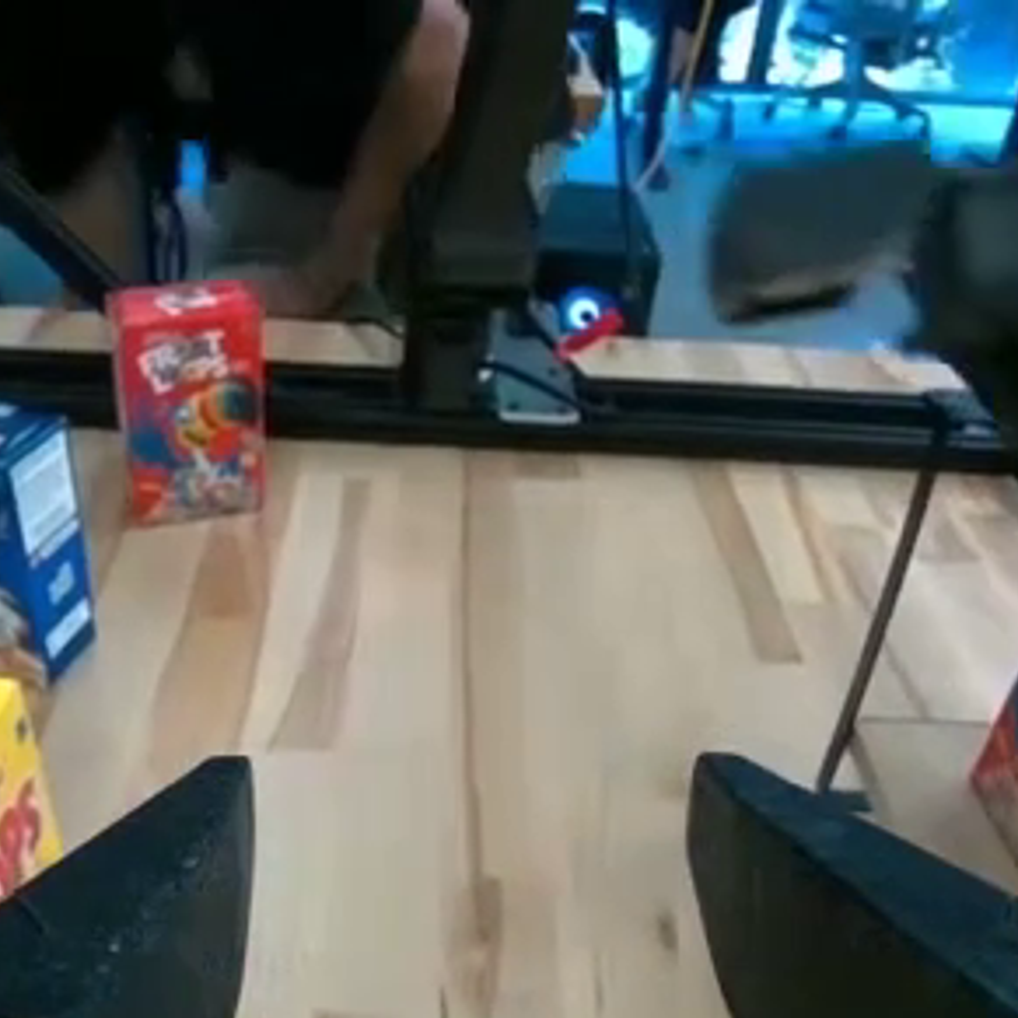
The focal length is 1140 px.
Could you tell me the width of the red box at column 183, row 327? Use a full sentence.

The real width of the red box at column 183, row 327 is roughly 7.3 cm.

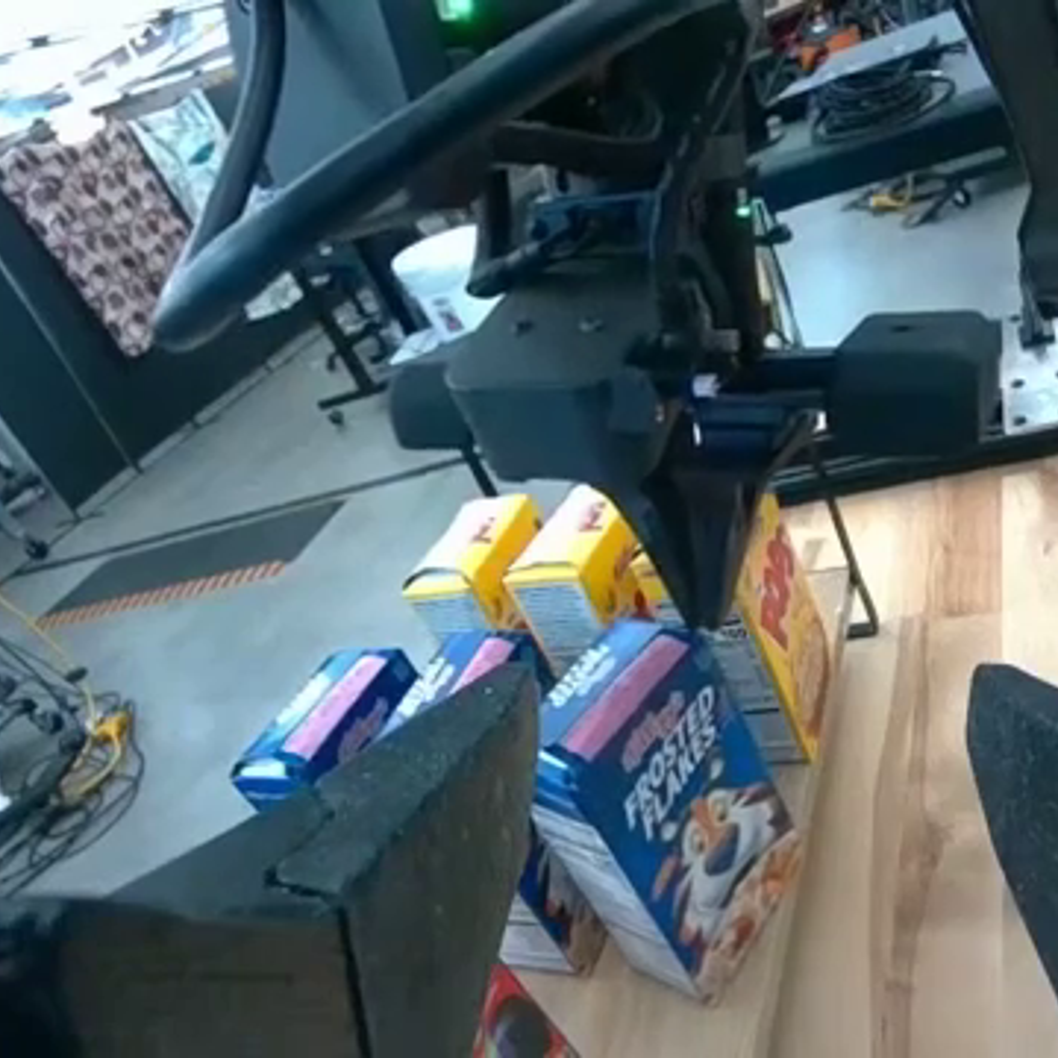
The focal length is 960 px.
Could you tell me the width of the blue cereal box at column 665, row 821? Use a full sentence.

The real width of the blue cereal box at column 665, row 821 is roughly 8.0 cm.

